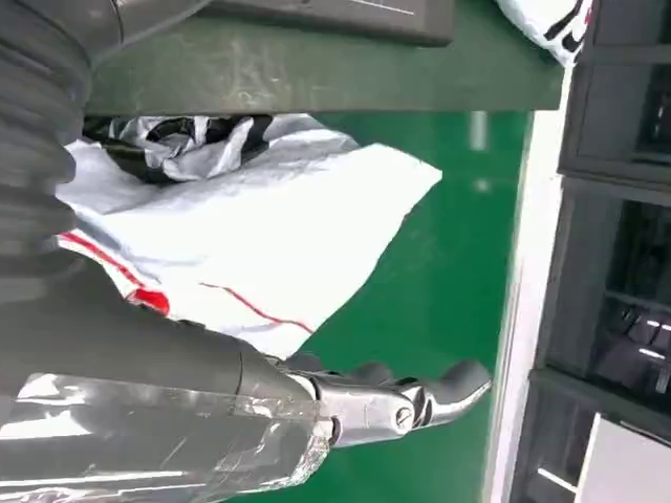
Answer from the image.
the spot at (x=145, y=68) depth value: 9.6 inches
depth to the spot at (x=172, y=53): 9.9 inches
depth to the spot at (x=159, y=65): 9.8 inches
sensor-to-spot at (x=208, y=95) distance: 10.6 inches
